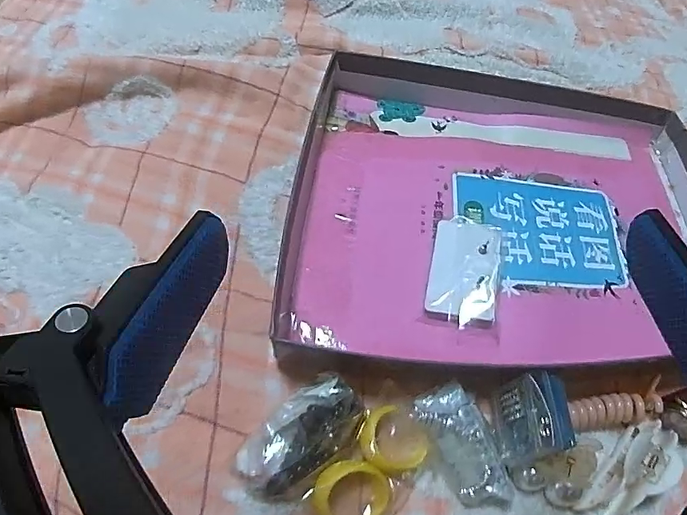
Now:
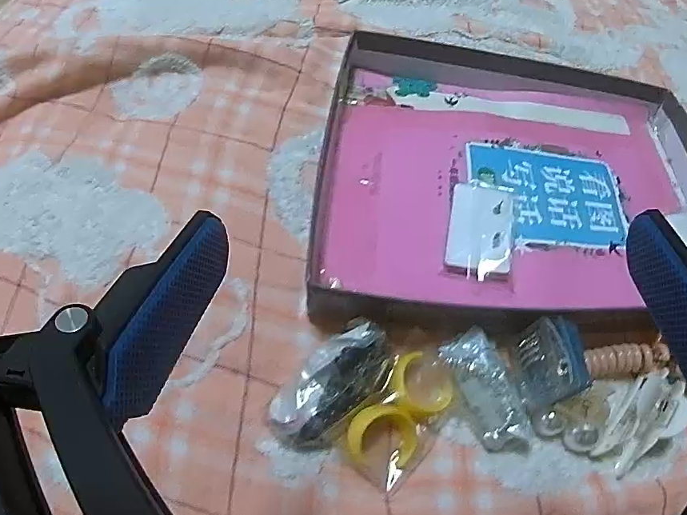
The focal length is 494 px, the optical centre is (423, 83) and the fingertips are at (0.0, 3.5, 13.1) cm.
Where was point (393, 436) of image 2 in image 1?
[364, 490]
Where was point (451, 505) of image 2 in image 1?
out of view
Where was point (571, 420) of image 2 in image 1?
[553, 477]
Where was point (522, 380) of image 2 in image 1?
[502, 436]
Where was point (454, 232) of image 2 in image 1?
[436, 274]
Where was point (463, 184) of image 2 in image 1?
[448, 220]
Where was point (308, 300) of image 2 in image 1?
[275, 349]
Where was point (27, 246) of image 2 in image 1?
out of view
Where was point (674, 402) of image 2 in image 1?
[665, 457]
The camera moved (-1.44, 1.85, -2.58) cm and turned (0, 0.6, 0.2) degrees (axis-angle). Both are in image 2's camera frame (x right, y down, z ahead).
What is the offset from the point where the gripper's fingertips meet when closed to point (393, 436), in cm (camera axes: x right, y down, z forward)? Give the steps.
Match in image 1: (364, 490)
Lens distortion: too large to triangulate
Depth ≈ 20.1 cm
Right of the camera ≈ -1.5 cm
Down from the camera ≈ 17.7 cm
From the fingertips = (right, down, depth) − fingertips = (-1.5, 17.7, 20.1) − (0.0, 3.5, 13.1) = (-1.5, 14.2, 7.0) cm
Between the fingers? no
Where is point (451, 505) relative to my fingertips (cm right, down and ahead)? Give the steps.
Match in image 1: out of view, so can't triangulate
Depth ≈ 17.6 cm
Right of the camera ≈ 1.4 cm
Down from the camera ≈ 20.8 cm
From the fingertips = (right, down, depth) − fingertips = (1.4, 20.8, 17.6) − (0.0, 3.5, 13.1) = (1.4, 17.3, 4.5) cm
Between the fingers? no
